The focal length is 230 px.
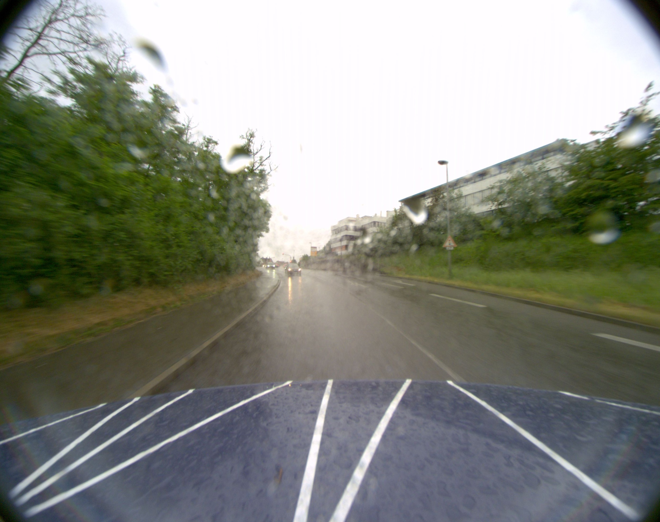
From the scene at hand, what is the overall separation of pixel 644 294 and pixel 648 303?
0.42 m

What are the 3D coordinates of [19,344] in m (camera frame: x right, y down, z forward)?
(-5.07, 1.32, 3.77)

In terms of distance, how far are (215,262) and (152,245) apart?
4.83m

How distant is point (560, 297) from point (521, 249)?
7.77 m

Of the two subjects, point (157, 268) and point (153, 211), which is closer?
point (157, 268)

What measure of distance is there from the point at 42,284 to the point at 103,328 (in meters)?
1.33

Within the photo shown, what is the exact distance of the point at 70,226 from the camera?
525 cm

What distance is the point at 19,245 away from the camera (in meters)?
3.95

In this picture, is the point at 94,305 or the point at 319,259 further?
the point at 319,259

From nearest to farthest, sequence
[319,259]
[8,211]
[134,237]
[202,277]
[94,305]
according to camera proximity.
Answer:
[8,211] < [94,305] < [134,237] < [202,277] < [319,259]

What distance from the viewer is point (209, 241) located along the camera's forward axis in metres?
12.5

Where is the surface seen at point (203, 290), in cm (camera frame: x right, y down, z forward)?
(-561, 118, 1017)

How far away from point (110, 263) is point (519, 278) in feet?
46.5

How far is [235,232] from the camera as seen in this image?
17.3 metres

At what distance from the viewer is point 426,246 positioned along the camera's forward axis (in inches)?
1017

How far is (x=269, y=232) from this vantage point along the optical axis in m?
33.6

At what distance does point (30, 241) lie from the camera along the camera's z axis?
13.9 feet

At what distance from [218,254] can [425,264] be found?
1699 cm

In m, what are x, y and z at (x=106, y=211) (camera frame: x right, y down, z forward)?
(-6.34, -1.45, 6.52)

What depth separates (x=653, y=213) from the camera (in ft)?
40.6

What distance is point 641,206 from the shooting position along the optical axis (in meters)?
14.0

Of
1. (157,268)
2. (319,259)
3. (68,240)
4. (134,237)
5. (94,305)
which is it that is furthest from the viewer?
(319,259)

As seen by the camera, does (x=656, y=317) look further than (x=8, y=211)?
Yes
